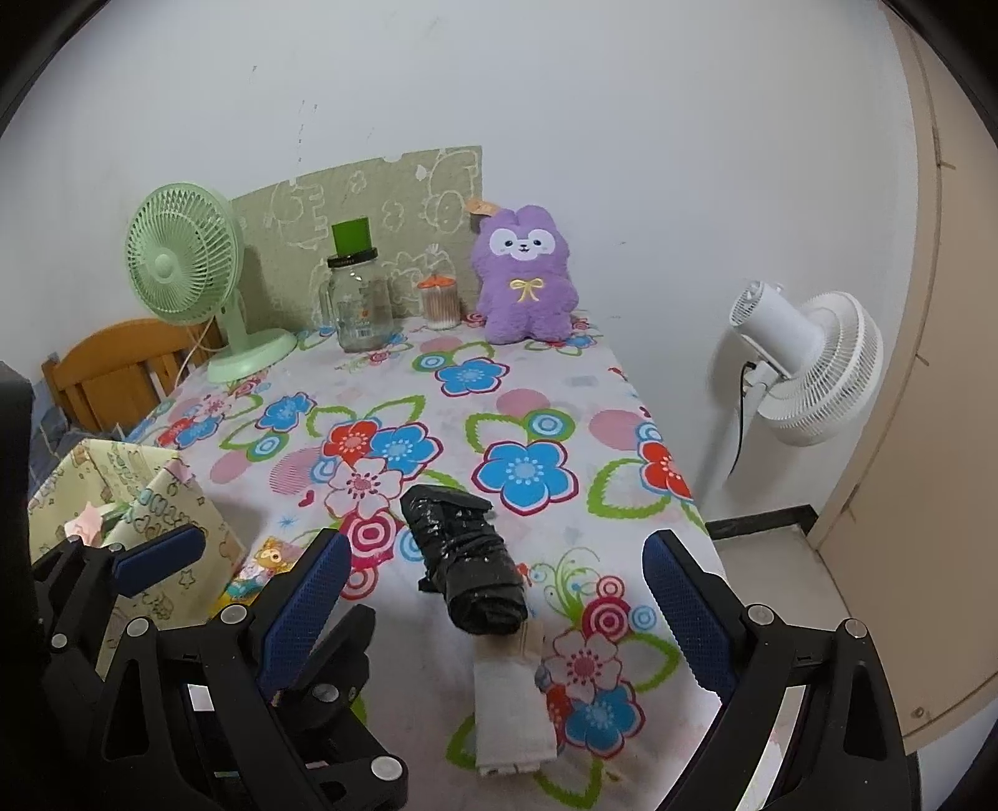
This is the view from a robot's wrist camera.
required jaw opening for the crinkly black plastic roll located at (465,562) (m) = 0.047
the folded white cloth located at (512,718)/the crinkly black plastic roll located at (465,562) farther from lens = crinkly black plastic roll
